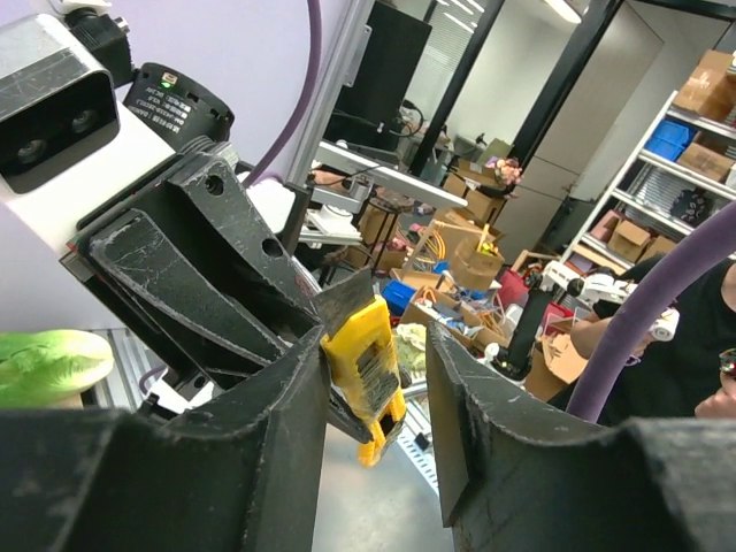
| lens-to-point [660, 17] distance | 3.91 m |
| point [255, 54]-point [431, 132] closer to camera | point [255, 54] |
| point [512, 53] camera distance | 4.43 m |
| sensor-to-point [481, 196] distance | 4.08 m |
| point [36, 98] z-depth | 0.12 m |
| point [641, 173] camera range | 3.35 m |
| straight-line distance point [660, 17] to point [481, 196] | 2.20 m |
| Euclidean point [255, 54]–point [641, 173] | 3.49 m |
